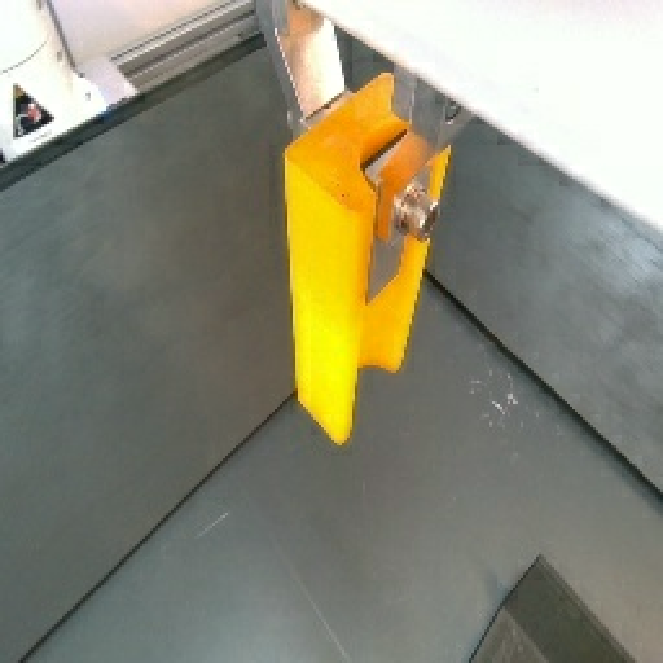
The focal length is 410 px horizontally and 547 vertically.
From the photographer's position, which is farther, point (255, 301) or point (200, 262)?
point (255, 301)

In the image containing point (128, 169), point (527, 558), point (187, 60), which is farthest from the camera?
point (187, 60)

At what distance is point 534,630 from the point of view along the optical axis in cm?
28.2

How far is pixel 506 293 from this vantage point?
0.392 meters

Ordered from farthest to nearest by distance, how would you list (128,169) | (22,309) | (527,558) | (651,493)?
(651,493) → (527,558) → (128,169) → (22,309)

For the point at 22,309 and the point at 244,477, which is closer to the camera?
the point at 22,309

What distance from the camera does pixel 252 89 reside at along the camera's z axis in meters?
0.336

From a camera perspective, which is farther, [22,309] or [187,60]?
[187,60]

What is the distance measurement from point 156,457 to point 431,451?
228 mm

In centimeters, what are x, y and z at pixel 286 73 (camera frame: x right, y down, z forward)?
(-1.2, -6.0, 12.4)

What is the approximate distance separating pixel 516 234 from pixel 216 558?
1.134 ft

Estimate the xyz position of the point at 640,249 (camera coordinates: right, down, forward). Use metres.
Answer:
(0.266, -0.053, 0.337)

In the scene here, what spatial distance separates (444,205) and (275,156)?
187 millimetres

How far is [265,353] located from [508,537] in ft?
0.751

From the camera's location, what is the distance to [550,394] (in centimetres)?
37.8

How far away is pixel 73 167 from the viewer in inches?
10.94

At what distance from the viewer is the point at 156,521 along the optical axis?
31.8cm

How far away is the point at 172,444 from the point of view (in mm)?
320

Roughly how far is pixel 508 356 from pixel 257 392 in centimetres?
24.4

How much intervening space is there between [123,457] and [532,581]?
0.997 feet

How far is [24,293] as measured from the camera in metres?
0.267

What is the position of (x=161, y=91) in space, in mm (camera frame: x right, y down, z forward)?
(-122, -138, 304)

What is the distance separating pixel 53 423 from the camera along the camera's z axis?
0.915 ft
